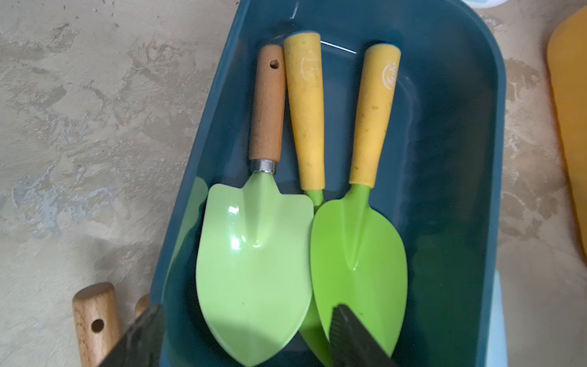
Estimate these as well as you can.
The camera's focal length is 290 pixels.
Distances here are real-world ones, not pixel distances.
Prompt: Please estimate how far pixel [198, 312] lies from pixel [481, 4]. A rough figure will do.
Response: approx. 311 mm

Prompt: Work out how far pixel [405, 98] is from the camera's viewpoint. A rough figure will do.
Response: approx. 235 mm

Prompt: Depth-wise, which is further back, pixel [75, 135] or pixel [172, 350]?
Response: pixel [75, 135]

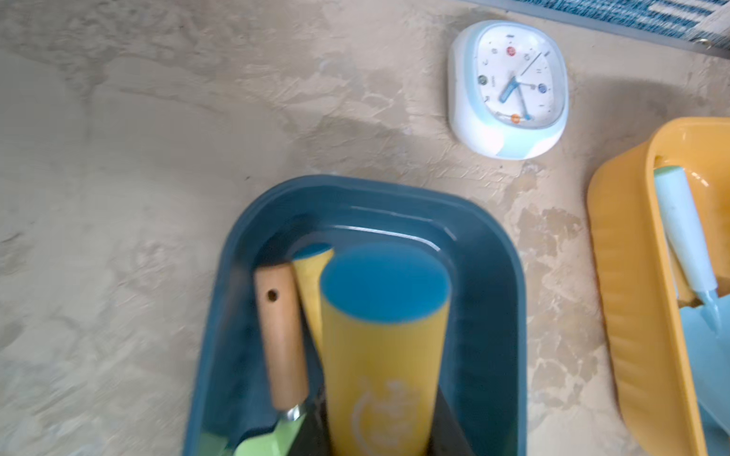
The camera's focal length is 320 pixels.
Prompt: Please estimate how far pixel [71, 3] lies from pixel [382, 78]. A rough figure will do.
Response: approx. 222 mm

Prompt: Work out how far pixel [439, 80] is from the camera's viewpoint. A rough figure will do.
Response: approx. 256 mm

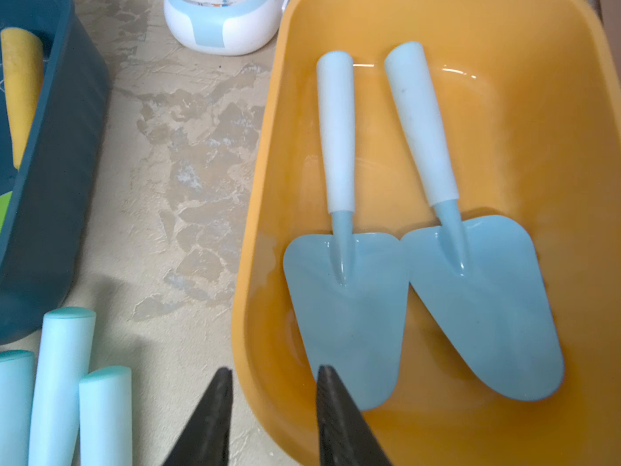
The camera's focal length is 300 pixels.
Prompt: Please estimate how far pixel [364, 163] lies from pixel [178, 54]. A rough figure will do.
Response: approx. 186 mm

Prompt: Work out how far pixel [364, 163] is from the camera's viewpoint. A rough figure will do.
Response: approx. 214 mm

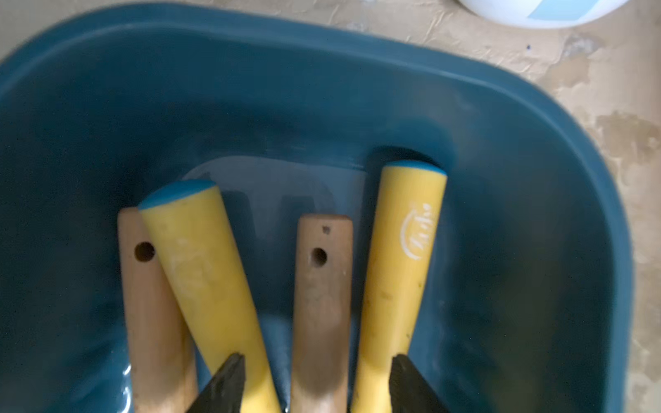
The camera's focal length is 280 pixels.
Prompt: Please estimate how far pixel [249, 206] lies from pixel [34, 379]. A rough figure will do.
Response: approx. 83 mm

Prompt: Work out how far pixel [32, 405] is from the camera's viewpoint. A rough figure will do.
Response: approx. 79 mm

